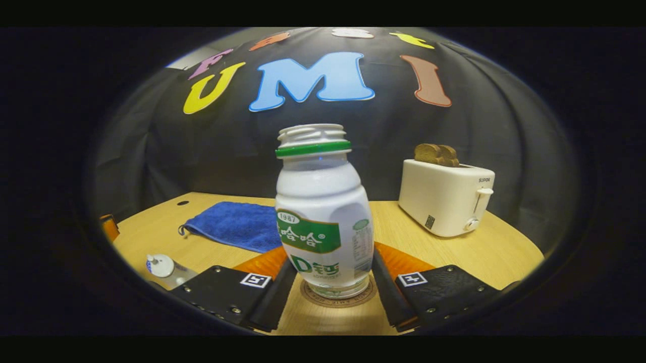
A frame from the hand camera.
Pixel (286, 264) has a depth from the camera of 9.8cm.
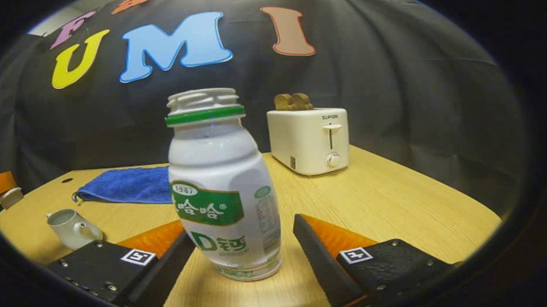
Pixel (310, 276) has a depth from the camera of 12.0cm.
